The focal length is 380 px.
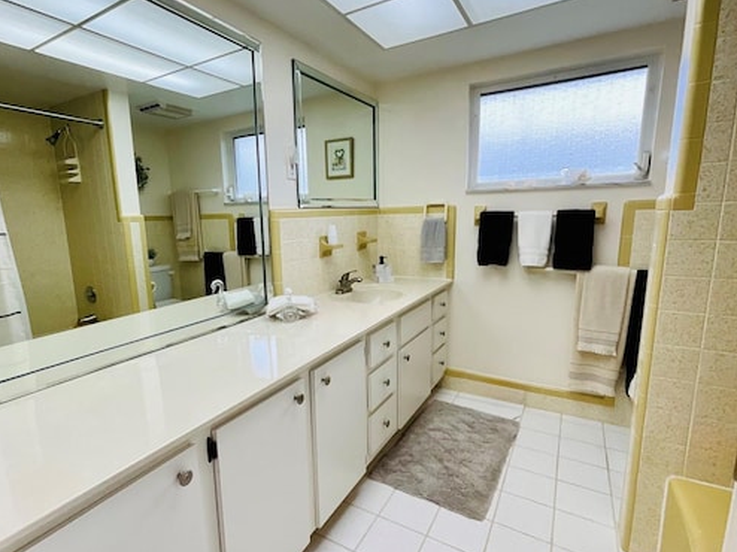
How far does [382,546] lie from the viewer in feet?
4.89

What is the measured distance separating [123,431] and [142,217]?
34.9 inches

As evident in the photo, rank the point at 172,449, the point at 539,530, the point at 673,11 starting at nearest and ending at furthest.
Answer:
the point at 172,449, the point at 539,530, the point at 673,11

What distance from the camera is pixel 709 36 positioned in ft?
3.90

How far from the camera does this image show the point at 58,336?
1136 millimetres

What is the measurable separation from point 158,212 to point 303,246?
82cm

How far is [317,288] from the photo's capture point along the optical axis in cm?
227

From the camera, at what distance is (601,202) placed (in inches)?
90.7

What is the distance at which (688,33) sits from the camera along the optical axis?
4.31 ft

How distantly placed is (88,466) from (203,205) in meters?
1.21

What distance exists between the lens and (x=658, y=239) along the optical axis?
1.35m

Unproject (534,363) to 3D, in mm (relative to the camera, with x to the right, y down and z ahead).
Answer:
(1060, 573, 2614)

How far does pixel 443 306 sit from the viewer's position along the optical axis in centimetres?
267

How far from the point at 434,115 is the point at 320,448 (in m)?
2.20

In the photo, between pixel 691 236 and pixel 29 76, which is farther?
pixel 691 236

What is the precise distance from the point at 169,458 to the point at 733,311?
1623 millimetres

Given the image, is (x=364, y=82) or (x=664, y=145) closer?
(x=664, y=145)

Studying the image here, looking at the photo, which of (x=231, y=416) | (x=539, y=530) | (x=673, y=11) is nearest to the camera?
(x=231, y=416)

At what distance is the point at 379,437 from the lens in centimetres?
182

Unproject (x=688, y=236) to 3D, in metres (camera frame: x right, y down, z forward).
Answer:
(0.97, -0.12, 1.28)

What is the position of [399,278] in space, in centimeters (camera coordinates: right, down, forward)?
(20, 2, 288)

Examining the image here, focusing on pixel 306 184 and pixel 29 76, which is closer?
pixel 29 76

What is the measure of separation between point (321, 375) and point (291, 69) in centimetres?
159
